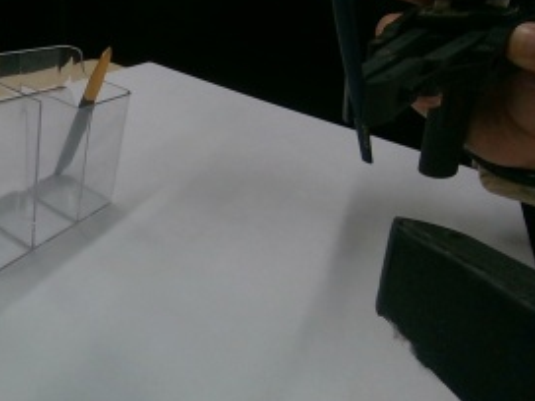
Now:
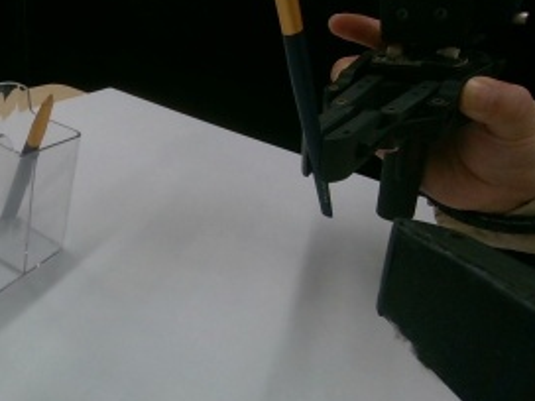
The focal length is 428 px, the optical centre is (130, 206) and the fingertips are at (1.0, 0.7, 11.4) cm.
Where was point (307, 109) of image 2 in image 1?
[350, 53]
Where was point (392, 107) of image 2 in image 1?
[435, 54]
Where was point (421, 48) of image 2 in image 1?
[470, 0]
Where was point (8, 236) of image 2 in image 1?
[62, 191]
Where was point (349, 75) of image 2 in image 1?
[393, 29]
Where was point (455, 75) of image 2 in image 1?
[503, 23]
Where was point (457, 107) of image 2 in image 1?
[503, 53]
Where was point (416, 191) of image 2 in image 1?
[460, 146]
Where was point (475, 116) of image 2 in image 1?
[522, 64]
